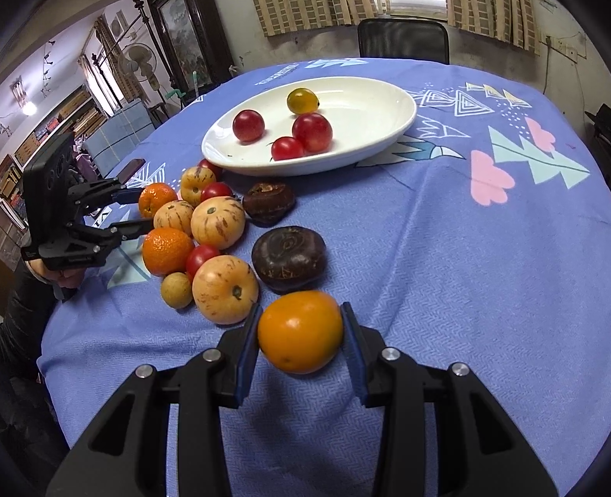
Query: Need depth of the white oval plate at (383, 124) from the camera. [metres]
Result: About 0.232 m from the camera.
Query: I want the depth gap: how far behind pixel (425, 319) is pixel (445, 224)? [metres]
Result: My estimate is 0.032 m.
Query: In the actual world, pixel (445, 224) is how far from the smooth orange-yellow tomato at (301, 332)? [metres]
Result: It comes to 0.125 m.
Query: Depth comparison between pixel (358, 353) and pixel (395, 231): which is farther?
Result: Probably pixel (395, 231).
